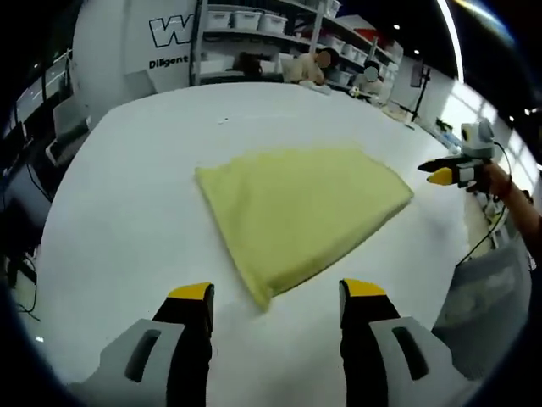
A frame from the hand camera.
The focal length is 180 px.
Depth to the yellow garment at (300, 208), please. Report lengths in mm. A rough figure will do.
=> Maybe 225 millimeters.
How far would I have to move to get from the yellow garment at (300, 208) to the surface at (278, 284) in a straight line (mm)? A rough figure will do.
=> That's roughly 103 millimeters.
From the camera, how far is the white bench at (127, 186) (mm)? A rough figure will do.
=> Estimated at 220 millimeters.
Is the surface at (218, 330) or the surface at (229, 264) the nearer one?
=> The surface at (218, 330) is closest.
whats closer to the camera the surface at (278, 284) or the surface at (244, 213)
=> Pretty sure it's the surface at (278, 284).
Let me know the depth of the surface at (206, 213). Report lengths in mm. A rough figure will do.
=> It's 213 millimeters away.
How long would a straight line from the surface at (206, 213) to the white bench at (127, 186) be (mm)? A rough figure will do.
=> About 162 millimeters, straight-line.
